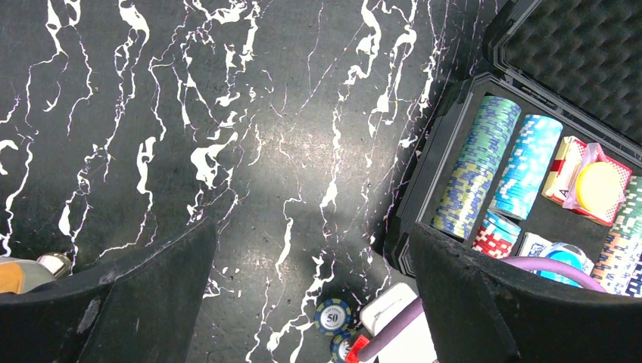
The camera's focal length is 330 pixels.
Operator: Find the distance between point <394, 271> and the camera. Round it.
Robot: 14 in
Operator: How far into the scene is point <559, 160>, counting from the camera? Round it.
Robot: 13 in
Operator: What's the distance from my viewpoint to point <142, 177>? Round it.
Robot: 12 in
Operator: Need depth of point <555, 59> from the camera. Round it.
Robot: 12 in
